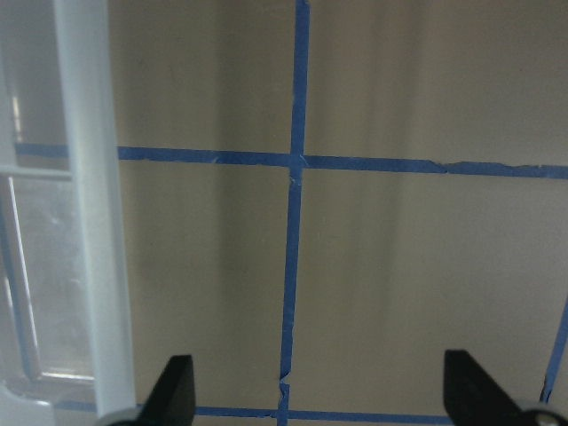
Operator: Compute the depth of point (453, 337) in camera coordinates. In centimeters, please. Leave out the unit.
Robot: 35.7
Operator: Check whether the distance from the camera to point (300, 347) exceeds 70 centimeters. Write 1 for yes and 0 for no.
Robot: 0
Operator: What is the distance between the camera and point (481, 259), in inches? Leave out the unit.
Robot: 13.2
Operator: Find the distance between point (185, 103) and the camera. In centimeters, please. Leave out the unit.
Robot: 30.2
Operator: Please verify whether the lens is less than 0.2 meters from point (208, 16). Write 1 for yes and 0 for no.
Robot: 0
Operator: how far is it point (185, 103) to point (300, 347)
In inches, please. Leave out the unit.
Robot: 8.8
